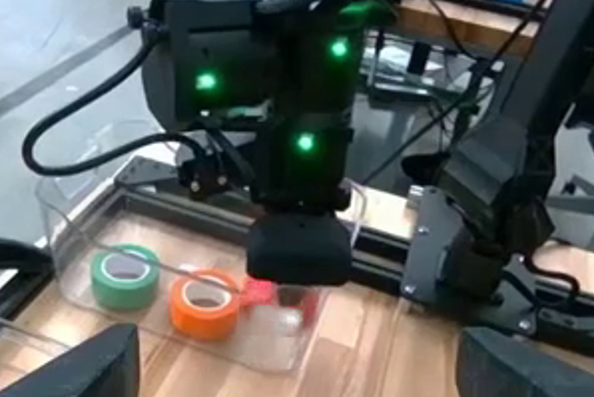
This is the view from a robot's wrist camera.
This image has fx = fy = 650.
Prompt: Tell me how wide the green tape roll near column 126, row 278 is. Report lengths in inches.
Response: I'd put it at 2.3 inches.

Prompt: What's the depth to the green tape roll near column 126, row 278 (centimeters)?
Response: Its depth is about 58.8 centimeters.

